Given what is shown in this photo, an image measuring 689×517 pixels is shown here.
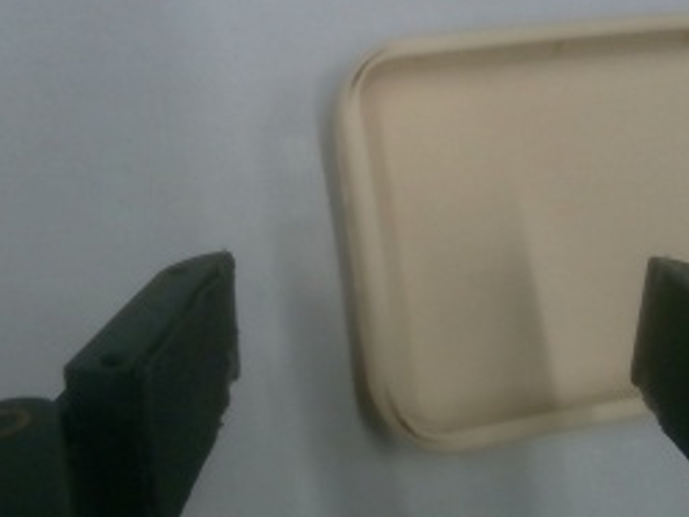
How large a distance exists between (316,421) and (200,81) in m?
0.074

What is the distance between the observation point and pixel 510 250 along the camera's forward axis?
0.427ft

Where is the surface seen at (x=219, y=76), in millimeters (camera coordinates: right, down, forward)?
(-26, -38, 126)

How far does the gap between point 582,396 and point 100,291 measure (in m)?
0.104

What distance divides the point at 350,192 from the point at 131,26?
2.20 inches

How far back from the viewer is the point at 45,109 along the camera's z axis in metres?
0.123

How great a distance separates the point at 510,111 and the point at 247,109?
0.187 feet

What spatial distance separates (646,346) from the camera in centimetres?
9.1

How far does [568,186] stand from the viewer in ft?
0.432

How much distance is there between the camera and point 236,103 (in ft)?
0.413

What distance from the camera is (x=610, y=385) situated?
0.131 meters

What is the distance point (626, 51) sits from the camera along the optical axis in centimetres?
13.3

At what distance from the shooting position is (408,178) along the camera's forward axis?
0.422 ft

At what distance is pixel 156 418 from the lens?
6.7 centimetres

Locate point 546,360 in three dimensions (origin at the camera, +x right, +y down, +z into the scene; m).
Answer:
(0.045, 0.023, 0.130)

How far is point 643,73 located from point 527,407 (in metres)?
0.081

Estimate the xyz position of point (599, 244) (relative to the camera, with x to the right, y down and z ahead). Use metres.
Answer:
(0.057, -0.003, 0.132)

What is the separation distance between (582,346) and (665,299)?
4.8cm
